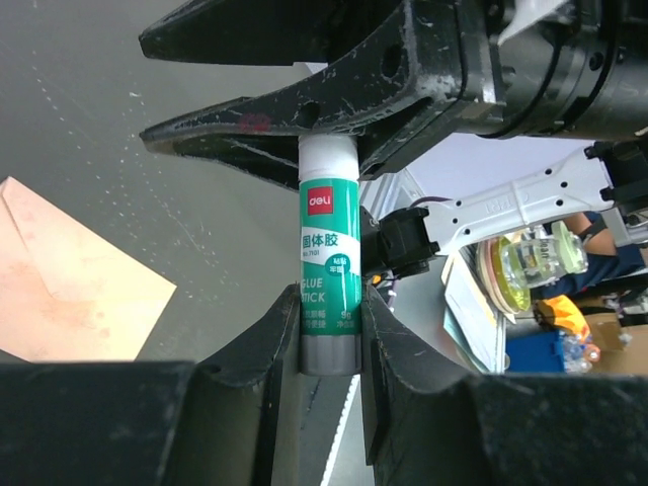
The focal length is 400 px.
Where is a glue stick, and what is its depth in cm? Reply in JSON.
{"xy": [329, 203], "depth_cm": 12.4}
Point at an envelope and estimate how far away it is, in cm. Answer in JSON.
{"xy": [79, 301], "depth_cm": 32.3}
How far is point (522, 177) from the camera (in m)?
0.445
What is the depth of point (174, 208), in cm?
41.4
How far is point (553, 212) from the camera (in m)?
0.425
